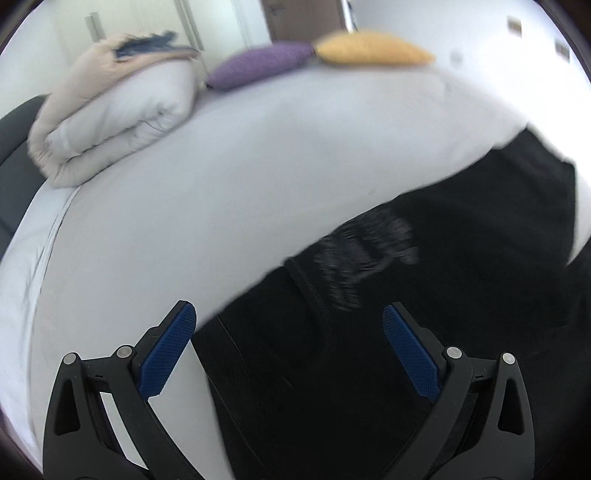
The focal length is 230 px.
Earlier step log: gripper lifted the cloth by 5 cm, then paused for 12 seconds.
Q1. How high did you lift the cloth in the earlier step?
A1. You lifted the cloth by 5 cm.

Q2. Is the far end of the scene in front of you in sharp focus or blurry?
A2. Somewhat blurry

Q3. please estimate depth for the point at pixel (406,295)
A3. about 196 millimetres

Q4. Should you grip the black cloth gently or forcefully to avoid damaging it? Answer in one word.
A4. Gently

Q5. What's the depth to the surface at (267,258)?
A5. about 275 millimetres

Q6. Is the surface at (136,316) out past 130 millimetres from the camera? Answer yes or no.
A6. yes

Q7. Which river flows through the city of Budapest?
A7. The Danube

Q8. Estimate how far from the lens the surface at (327,355) is.
A8. about 182 millimetres

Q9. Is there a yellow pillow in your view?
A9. Yes, near the top.

